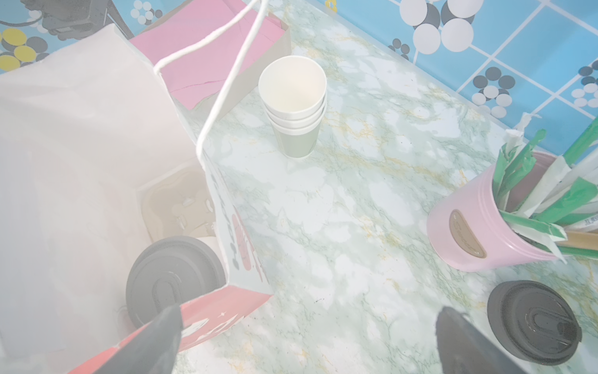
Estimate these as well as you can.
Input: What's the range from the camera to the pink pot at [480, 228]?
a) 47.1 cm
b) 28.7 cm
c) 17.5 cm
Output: b
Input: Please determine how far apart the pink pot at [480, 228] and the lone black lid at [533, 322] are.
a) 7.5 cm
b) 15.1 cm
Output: b
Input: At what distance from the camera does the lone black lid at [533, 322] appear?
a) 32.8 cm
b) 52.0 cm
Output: a
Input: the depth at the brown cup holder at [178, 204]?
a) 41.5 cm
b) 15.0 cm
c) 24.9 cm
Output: a
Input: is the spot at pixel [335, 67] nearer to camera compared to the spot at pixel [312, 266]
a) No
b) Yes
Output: a
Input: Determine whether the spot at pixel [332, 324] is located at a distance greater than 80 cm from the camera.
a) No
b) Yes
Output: a
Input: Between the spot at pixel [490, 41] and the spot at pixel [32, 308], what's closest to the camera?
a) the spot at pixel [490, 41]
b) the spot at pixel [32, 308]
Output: b
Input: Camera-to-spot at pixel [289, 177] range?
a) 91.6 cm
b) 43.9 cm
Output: b
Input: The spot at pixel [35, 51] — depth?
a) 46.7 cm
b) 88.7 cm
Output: a
